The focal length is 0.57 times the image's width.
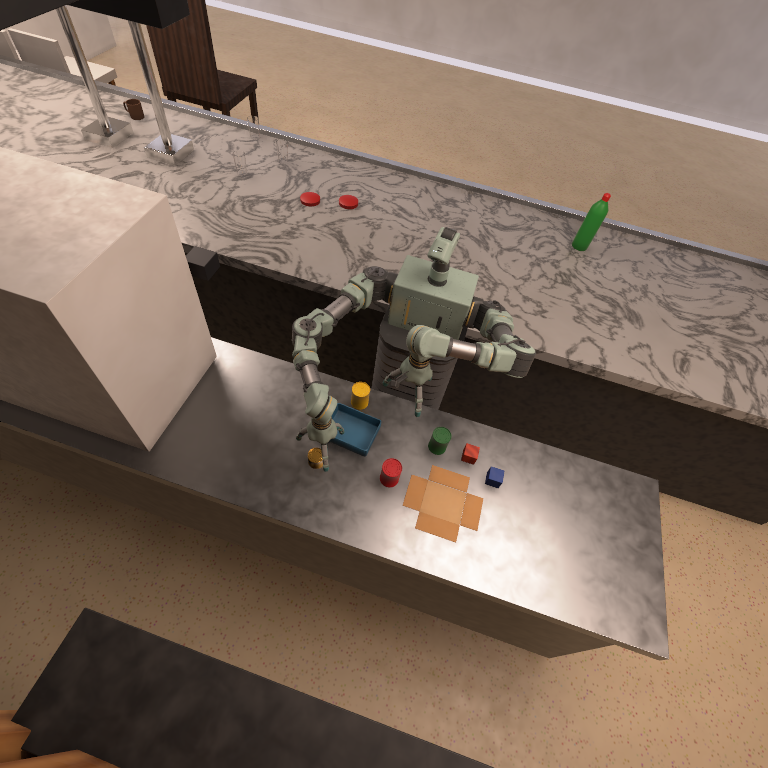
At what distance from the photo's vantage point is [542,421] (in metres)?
2.537

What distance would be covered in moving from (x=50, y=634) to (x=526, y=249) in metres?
2.945

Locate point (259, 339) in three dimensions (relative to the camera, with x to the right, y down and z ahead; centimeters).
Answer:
(-76.0, -27.2, 275.5)

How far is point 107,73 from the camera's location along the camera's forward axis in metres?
3.422

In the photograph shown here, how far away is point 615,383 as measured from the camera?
214.9 cm

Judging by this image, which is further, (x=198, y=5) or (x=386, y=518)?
(x=198, y=5)

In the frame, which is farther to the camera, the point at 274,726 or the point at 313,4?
the point at 313,4

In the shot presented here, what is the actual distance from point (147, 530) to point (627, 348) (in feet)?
8.242

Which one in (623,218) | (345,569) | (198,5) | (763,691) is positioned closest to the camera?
(345,569)

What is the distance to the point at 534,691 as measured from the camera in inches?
81.15

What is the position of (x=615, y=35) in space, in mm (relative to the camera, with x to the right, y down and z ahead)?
(2910, -4381, 5670)

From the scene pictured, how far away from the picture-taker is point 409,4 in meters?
6.055

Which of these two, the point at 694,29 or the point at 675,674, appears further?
the point at 694,29

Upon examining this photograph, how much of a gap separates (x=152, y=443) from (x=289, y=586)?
1086mm

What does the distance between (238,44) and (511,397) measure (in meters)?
6.213

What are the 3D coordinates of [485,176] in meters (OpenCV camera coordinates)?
(1.039, -2.124, 4.618)

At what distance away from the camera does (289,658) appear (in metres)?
2.036

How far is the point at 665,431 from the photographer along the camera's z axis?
229.9 cm

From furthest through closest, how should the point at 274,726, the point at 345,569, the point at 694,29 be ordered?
the point at 694,29
the point at 345,569
the point at 274,726

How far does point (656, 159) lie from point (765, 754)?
553.2 centimetres

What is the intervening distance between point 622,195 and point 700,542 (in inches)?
142.62

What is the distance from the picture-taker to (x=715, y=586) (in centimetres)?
242.7

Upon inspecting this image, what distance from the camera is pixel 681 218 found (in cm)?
454.4
